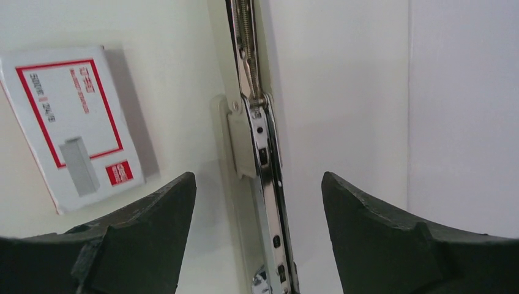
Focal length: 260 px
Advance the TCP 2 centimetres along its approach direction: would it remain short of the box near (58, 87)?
nope

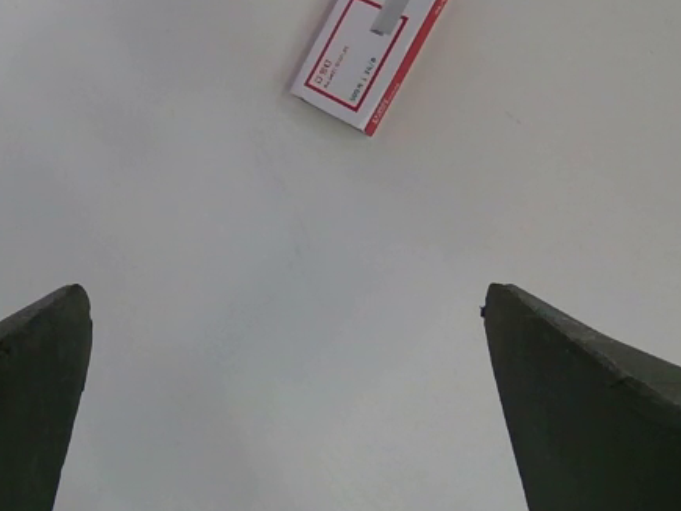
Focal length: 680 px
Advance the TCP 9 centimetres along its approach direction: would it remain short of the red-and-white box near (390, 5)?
yep

